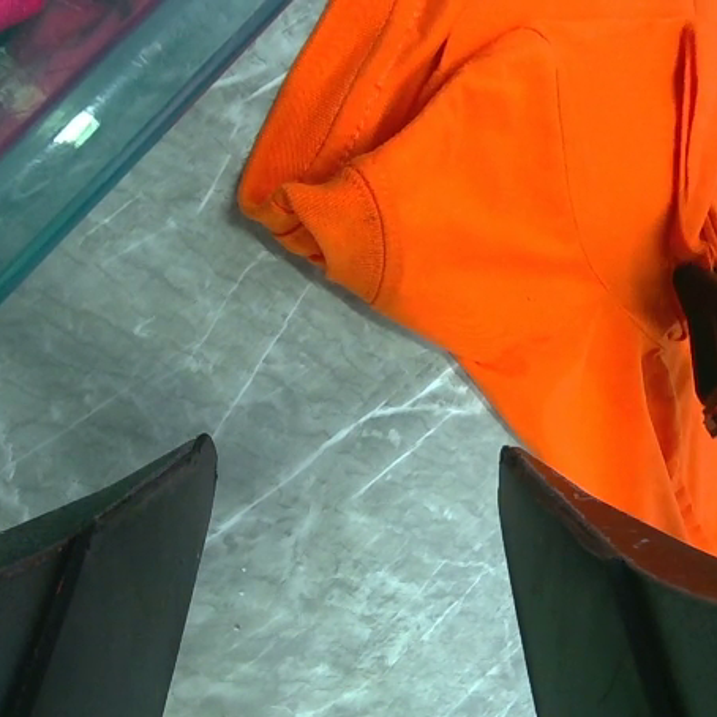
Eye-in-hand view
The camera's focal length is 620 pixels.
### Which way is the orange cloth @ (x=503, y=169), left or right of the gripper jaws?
I'd say right.

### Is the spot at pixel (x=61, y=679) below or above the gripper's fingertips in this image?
In the image, the spot at pixel (x=61, y=679) is below the gripper's fingertips.

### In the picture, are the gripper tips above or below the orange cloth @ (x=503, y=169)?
In the picture, the gripper tips are below the orange cloth @ (x=503, y=169).

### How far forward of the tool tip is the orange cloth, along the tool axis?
Around 128 millimeters to go.

